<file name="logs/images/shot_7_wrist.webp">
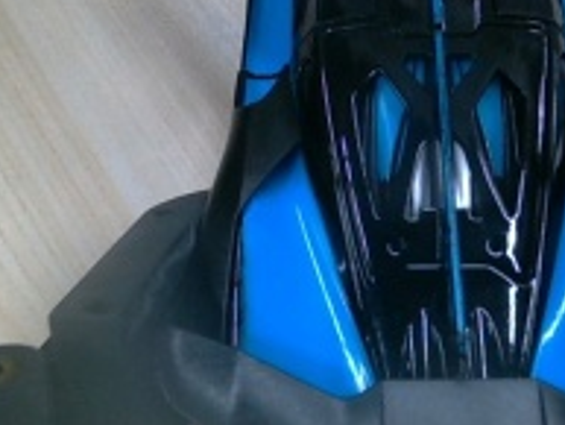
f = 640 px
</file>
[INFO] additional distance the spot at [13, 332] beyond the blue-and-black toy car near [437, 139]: 3.1 cm.
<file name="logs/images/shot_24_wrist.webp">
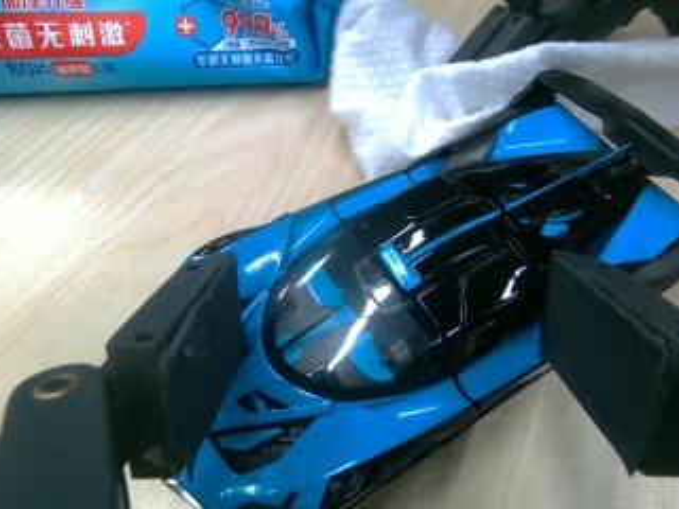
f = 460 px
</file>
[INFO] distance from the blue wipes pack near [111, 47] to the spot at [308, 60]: 6.8 cm.
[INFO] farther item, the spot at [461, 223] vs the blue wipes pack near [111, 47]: The blue wipes pack near [111, 47].
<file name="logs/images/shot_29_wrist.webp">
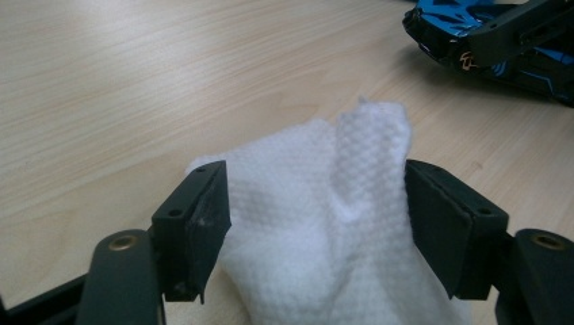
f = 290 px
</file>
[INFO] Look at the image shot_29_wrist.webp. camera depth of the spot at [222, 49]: 20.9 cm.
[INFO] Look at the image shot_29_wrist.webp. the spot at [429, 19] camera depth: 18.2 cm.
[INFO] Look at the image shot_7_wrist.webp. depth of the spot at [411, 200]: 8.0 cm.
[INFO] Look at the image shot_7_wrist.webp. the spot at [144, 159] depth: 12.6 cm.
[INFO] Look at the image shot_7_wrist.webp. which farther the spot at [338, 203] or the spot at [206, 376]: The spot at [338, 203].
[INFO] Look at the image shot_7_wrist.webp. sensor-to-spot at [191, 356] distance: 6.4 cm.
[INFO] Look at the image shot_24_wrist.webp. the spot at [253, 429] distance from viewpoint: 9.0 cm.
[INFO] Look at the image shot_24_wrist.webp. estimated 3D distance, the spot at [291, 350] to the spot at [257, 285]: 1.9 cm.
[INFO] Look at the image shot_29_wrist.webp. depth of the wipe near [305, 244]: 8.8 cm.
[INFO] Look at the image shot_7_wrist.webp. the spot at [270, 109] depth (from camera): 9.3 cm.
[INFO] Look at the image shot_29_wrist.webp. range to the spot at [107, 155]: 14.5 cm.
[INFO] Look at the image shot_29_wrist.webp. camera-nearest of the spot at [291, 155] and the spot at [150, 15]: The spot at [291, 155].
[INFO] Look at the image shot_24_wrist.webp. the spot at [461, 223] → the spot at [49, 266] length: 11.9 cm.
